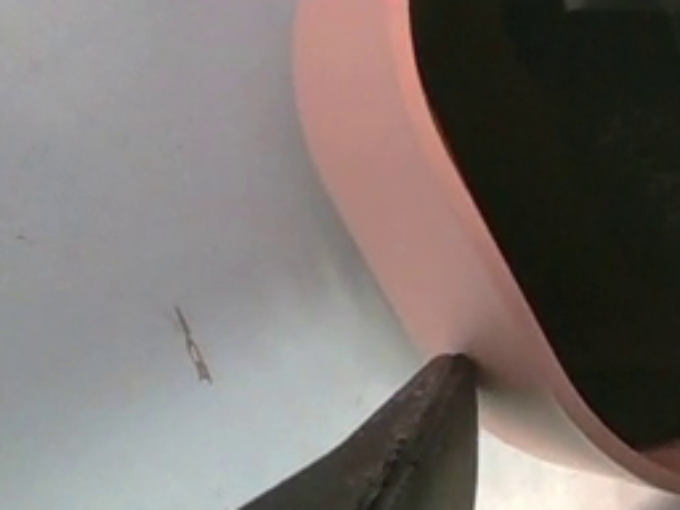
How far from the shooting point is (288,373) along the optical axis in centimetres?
16.4

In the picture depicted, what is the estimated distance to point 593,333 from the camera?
0.494ft

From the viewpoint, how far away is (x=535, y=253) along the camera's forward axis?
14.8cm

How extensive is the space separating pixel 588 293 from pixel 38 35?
7.7 cm

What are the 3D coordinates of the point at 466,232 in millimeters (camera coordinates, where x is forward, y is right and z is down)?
(127, 14, -2)

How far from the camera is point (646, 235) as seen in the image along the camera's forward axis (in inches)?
5.70

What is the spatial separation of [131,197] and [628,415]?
7.1 centimetres

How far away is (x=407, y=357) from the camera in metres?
0.170

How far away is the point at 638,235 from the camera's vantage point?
145 mm

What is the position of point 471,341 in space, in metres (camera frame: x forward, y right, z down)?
(0.140, 0.016, 0.011)

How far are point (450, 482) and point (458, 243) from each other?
27mm

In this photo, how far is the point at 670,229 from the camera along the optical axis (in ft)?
0.473

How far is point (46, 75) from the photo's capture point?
155 mm

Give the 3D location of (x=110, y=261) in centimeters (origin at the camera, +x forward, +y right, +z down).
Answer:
(15.6, -2.8, 0.1)

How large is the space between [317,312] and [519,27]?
50 millimetres

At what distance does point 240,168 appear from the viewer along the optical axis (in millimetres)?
163
